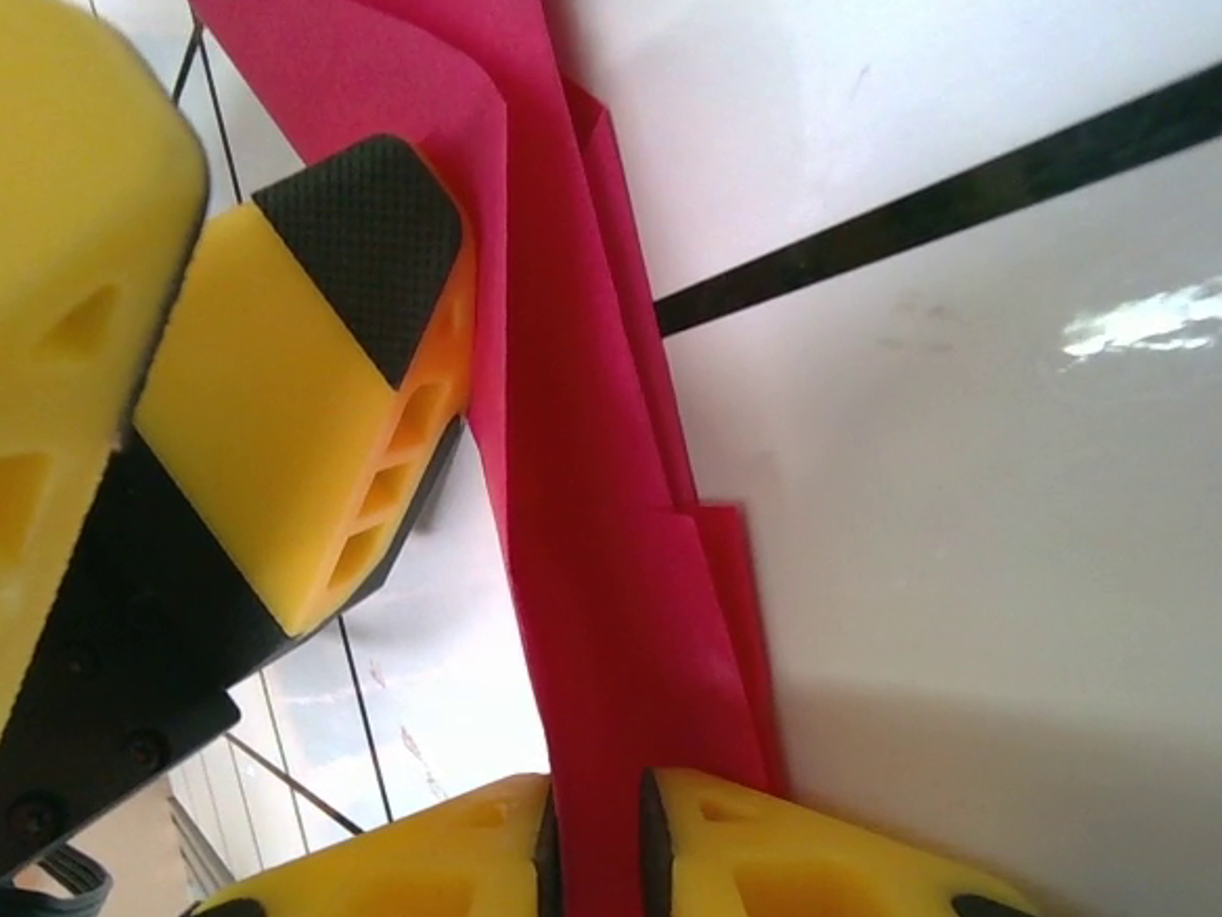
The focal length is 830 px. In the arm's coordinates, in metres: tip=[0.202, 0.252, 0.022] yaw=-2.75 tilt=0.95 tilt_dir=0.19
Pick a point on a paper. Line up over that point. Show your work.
Paper: at (607, 564)
Spot straight below the gripper: (603, 812)
Error right in the picture ≈ -0.006 m
Error up in the picture ≈ 0.026 m
Picture right, in the arm's axes = (cos(yaw), sin(yaw)) = (cos(-2.75), sin(-2.75)) = (-0.924, -0.382)
Picture up, in the arm's axes = (-sin(yaw), cos(yaw)) = (0.382, -0.924)
Move = error right · picture right + error up · picture up = -0.006 · (-0.924, -0.382) + 0.026 · (0.382, -0.924) = (0.015, -0.022) m
Target = tip + move = (0.202, 0.252) + (0.015, -0.022) = (0.217, 0.230) m
Length of the move = √(0.015² + (-0.022)²) = 0.027 m
Lined up already (within 0.02 m)? 0.027 ≥ 0.02, so no
